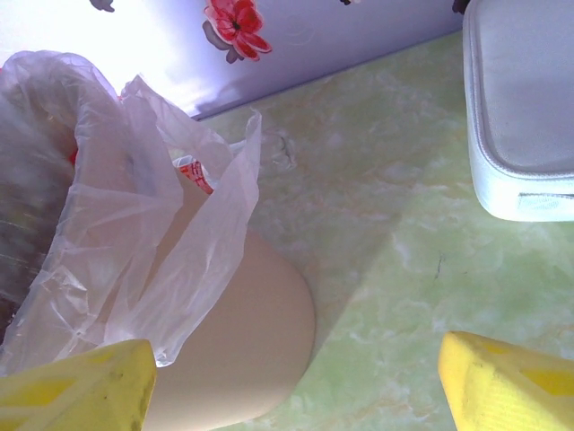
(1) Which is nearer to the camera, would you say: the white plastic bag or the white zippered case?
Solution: The white plastic bag.
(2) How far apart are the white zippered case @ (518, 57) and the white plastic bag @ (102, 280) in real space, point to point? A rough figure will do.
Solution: 34 cm.
